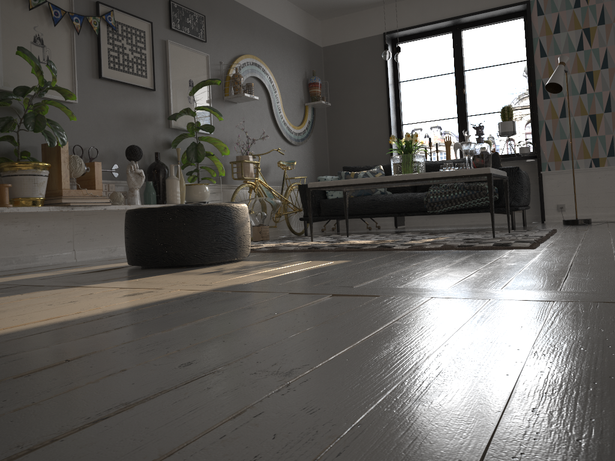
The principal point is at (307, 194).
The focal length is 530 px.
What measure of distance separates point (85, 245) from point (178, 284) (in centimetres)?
214

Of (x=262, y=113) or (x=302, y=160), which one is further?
(x=302, y=160)

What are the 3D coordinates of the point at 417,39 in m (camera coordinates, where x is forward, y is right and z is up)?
(7.15, 1.48, 2.08)

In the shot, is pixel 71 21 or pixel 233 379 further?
pixel 71 21

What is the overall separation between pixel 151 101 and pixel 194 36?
916 mm

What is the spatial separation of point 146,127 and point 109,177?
1.98 feet

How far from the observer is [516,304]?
1.35m

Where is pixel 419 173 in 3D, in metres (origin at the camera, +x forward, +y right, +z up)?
(3.89, 0.82, 0.15)

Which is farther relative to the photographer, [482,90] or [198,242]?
[482,90]

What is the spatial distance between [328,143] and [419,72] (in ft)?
108

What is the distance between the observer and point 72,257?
3814mm

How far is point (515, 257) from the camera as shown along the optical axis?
248 centimetres

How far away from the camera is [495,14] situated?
6.57 meters

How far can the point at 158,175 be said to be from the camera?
441 cm

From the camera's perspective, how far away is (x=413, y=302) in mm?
1443

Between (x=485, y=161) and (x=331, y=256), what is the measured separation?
5.69 feet

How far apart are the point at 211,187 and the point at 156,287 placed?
3.22 meters

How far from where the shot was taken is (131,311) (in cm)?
155

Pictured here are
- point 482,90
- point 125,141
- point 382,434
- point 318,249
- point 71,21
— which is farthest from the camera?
point 482,90

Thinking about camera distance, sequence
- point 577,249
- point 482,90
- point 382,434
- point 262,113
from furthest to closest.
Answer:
point 482,90 > point 262,113 > point 577,249 > point 382,434

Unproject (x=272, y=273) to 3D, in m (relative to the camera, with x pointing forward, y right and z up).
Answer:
(2.36, -0.15, -0.35)

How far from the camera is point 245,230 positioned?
3.10 m

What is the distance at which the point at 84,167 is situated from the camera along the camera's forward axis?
367 cm
